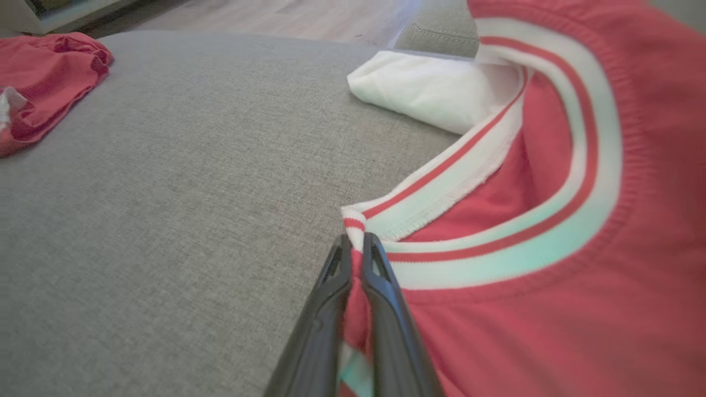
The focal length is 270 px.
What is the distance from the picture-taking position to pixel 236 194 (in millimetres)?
130

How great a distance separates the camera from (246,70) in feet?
0.713

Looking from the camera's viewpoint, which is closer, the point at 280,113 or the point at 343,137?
the point at 343,137

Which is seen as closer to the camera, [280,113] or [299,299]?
[299,299]

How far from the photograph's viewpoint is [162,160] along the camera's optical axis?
15.1cm

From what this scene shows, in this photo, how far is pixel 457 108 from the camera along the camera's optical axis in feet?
0.445

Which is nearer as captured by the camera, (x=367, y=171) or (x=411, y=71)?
(x=367, y=171)

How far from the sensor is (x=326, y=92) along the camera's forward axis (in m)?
0.184

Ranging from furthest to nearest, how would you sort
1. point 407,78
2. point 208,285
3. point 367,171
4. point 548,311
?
point 407,78 → point 367,171 → point 208,285 → point 548,311

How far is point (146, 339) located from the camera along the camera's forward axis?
96 millimetres

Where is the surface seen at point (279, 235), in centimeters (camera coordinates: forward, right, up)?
(11.4, -3.1, -0.6)

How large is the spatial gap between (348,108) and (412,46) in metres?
0.310

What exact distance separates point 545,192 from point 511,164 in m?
0.018

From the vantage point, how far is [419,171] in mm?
116

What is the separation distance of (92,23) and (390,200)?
244.9 centimetres

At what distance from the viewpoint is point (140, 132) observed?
17.1 centimetres

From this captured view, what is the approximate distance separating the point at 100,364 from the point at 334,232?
97mm

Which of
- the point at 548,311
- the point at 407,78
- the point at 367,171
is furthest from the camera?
the point at 407,78

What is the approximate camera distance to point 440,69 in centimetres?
14.7

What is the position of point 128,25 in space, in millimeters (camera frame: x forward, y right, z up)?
(1501, -1310, 1139)

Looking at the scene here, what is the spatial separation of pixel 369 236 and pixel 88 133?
0.213m

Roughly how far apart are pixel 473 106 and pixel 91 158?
0.222 meters

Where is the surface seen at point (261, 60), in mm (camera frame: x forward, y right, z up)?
(230, -79, 137)
